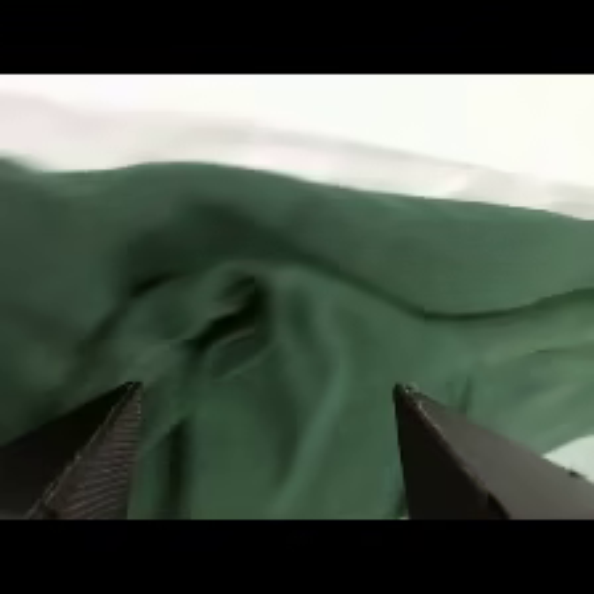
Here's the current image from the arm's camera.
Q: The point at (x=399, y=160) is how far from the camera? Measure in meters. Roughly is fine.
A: 0.25 m.
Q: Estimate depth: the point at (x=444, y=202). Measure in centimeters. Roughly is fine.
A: 28 cm.
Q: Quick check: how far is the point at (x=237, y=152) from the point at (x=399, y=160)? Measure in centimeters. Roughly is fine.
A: 8 cm.
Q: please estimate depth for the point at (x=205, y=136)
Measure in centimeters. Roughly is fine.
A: 20 cm.
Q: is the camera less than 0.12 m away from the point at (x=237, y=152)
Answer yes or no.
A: No.
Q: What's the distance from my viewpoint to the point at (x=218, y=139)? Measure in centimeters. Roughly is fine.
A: 20 cm.
